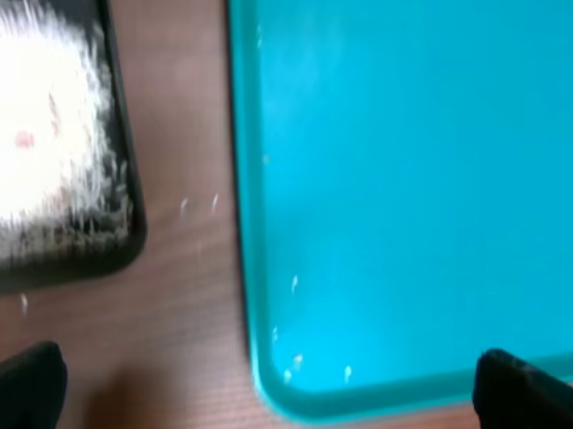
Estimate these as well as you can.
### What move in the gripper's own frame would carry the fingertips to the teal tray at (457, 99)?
Right 12.0cm; up 1.7cm; forward 20.9cm.

